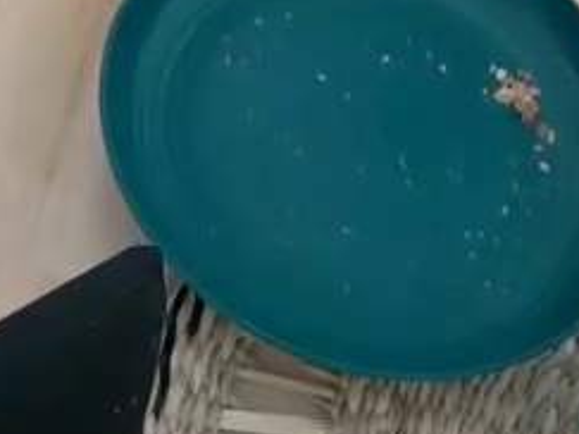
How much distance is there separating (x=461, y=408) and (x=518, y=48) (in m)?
0.148

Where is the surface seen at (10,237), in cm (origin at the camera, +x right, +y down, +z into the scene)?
(-9.3, 0.6, 26.4)

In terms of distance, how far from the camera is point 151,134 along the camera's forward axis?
0.264 meters

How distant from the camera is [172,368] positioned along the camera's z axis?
24.9 cm

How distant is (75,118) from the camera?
0.287 meters

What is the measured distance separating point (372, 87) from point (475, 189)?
0.185 feet

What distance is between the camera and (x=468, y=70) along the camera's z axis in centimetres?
30.9

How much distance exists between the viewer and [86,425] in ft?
0.266

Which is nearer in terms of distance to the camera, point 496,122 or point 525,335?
point 525,335

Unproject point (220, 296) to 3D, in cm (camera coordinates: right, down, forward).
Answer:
(-2.1, 2.4, 24.1)

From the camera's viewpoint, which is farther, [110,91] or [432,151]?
[432,151]

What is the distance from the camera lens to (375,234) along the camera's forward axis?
273 mm

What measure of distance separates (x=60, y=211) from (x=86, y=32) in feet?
0.255

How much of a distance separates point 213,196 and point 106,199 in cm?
3.9

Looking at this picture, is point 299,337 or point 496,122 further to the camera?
point 496,122

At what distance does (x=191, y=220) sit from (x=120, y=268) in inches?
6.43

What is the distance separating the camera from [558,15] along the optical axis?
0.304m

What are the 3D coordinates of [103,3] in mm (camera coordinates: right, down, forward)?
(-75, -87, 310)

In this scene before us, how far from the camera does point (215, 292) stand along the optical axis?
24.0 centimetres

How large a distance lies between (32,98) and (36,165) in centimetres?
2.8

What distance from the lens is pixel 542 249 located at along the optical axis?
0.276 m
